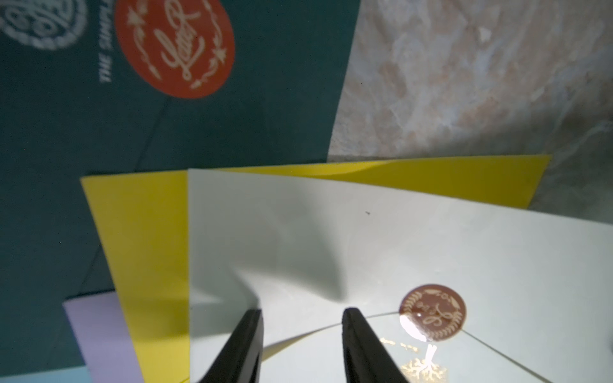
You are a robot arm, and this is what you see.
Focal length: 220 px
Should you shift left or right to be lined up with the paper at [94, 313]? left
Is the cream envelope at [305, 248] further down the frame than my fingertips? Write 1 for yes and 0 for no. 0
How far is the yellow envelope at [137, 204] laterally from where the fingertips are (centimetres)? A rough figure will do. 6 centimetres to the left
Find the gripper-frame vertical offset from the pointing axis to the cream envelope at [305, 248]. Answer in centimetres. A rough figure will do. 2 centimetres up
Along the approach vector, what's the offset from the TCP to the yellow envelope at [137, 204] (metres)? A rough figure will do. 0.01 metres
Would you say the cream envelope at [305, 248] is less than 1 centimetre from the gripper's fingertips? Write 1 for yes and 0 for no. 0
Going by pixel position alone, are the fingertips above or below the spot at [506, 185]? below
